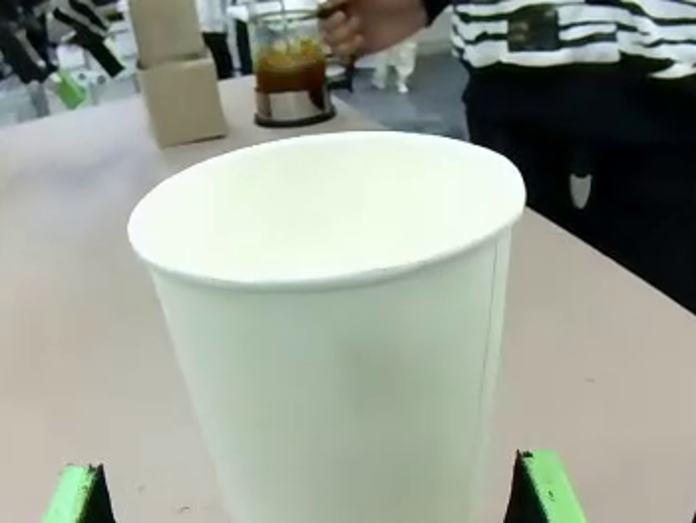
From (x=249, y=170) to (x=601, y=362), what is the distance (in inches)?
9.94

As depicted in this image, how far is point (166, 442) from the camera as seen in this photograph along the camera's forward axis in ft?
1.101

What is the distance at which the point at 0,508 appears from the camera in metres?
0.295

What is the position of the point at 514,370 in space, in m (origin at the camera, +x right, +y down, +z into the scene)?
(0.087, 0.056, 0.367)

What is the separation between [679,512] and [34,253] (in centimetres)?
50.7

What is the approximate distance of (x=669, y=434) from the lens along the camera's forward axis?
0.311m

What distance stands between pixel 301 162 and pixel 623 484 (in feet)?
0.662

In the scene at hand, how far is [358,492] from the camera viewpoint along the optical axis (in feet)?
0.498

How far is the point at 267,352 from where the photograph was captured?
134 mm

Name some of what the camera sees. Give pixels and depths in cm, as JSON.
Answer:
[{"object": "cup", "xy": [329, 392], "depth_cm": 13.7}, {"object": "dark brown drink", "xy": [293, 68], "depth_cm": 83.9}]

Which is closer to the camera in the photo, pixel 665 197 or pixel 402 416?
pixel 402 416

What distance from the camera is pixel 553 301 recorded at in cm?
42.8

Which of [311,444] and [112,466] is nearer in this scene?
[311,444]

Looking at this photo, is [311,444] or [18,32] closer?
[311,444]

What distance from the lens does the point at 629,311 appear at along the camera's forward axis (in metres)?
0.409

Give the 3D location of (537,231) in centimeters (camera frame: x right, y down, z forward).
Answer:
(13.9, -2.2, 51.8)

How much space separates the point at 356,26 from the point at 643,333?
1.722 ft

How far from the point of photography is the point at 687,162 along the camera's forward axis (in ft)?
1.844
